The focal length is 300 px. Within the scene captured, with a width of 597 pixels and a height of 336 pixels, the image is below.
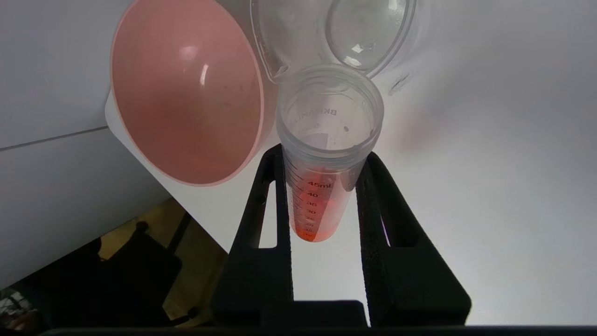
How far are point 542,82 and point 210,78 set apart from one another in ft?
0.879

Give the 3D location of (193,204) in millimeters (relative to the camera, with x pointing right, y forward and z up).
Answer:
(-128, 378, -48)

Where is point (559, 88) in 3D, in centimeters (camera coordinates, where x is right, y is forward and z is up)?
(17.5, 19.8, 5.1)

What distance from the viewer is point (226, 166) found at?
260 mm

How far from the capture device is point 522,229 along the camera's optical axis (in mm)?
232

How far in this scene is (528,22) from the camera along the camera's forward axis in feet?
0.636

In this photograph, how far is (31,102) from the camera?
0.298 m

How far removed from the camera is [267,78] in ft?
0.677

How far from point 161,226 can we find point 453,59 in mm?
1660

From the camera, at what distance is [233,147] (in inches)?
11.21

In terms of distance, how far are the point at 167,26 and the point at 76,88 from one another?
0.157 meters

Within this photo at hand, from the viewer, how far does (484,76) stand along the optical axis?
213 mm

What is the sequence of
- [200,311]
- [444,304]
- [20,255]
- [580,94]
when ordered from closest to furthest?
1. [444,304]
2. [580,94]
3. [20,255]
4. [200,311]

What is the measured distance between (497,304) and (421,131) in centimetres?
16.6

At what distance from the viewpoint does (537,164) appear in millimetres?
215

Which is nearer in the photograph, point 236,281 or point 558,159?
point 236,281

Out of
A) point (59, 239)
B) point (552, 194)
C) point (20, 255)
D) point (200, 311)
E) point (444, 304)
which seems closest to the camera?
point (444, 304)

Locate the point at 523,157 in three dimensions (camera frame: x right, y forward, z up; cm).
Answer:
(16.6, 21.8, 0.6)

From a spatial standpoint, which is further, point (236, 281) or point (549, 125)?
point (549, 125)

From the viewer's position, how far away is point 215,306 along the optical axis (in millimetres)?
67

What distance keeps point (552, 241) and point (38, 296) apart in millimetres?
1107

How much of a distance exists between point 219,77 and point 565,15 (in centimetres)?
26.3

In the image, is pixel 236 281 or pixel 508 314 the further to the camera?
pixel 508 314
